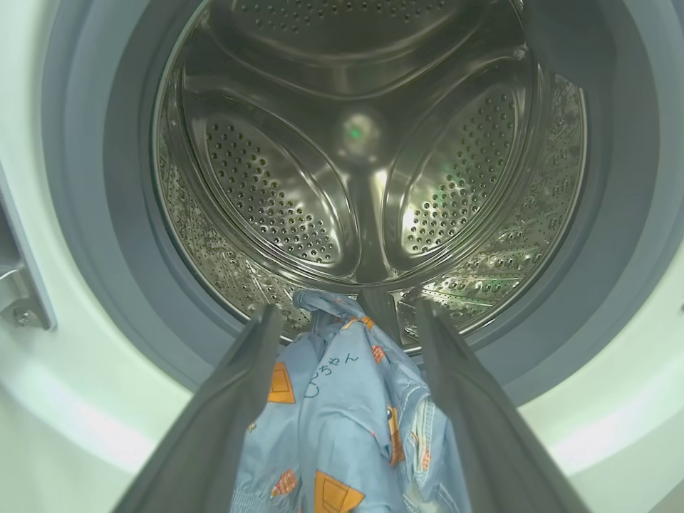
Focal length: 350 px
I want to know how far the spot at [67, 69] is from the camera.
1. 301 mm
2. 73 mm
3. 149 mm
=> 3.
How much further from the lens than the spot at [73, 150] is the spot at [351, 392]?
1. 107 mm
2. 69 mm
3. 45 mm
4. 29 mm
=> 2.
is the spot at [459, 380] more distant from the lens than the spot at [468, 256]
1. No
2. Yes
=> 1.
Find the distance between the spot at [321, 73] and the spot at [351, 392].
1. 377 mm
2. 236 mm
=> 1.
Give me the depth of the spot at [573, 379].
1. 344 mm
2. 233 mm
=> 2.
